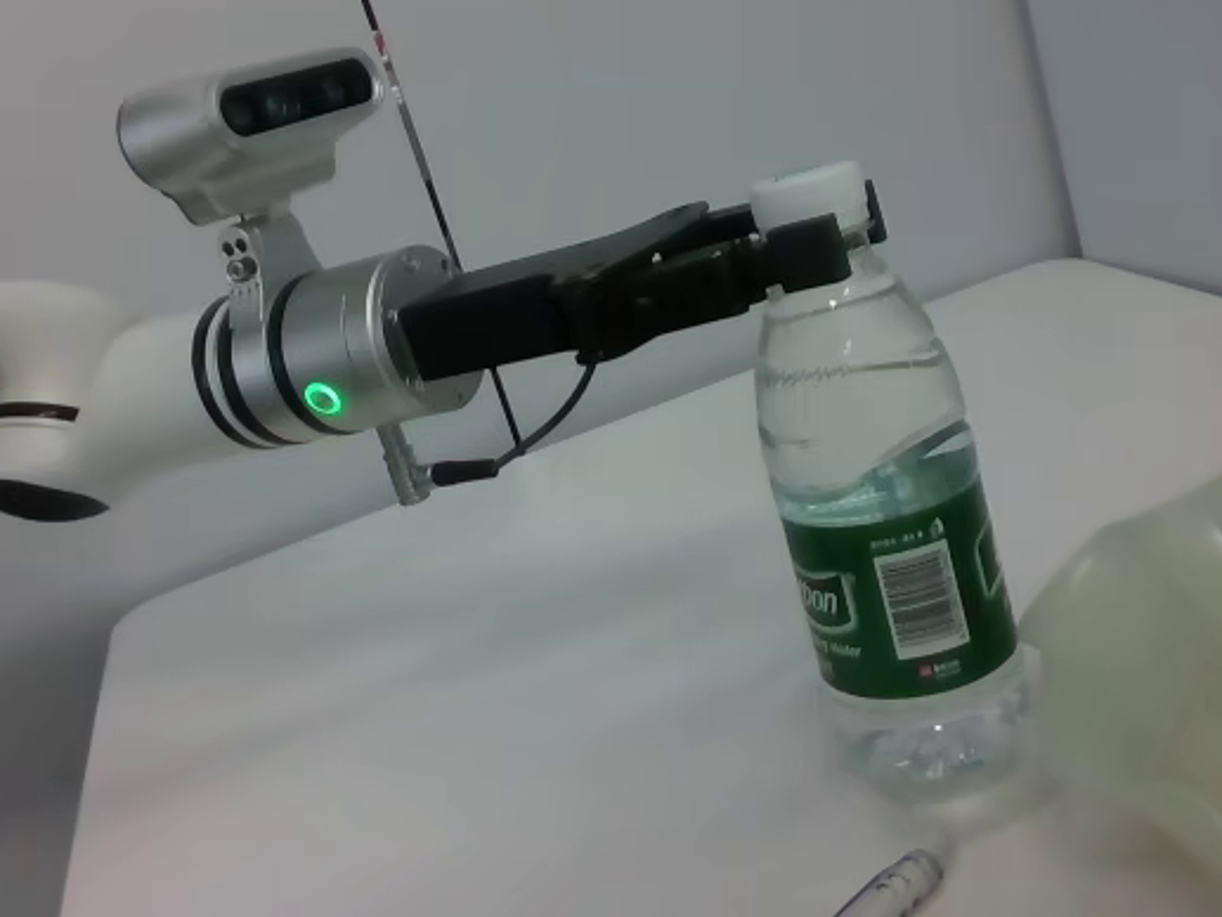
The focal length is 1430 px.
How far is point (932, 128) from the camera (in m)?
0.848
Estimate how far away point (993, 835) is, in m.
0.412
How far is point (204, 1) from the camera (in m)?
0.735
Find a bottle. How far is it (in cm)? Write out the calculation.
Position in the image: (871, 454)
Edge pixels: (800, 173), (955, 794)
Apparent size = √((955 − 800)² + (794 − 173)²) = 640 px
Real size ≈ 18.3 cm
Distance from the camera = focal length × real size ÷ apparent size = 1430 × 18.3 ÷ 640 = 40.9 cm
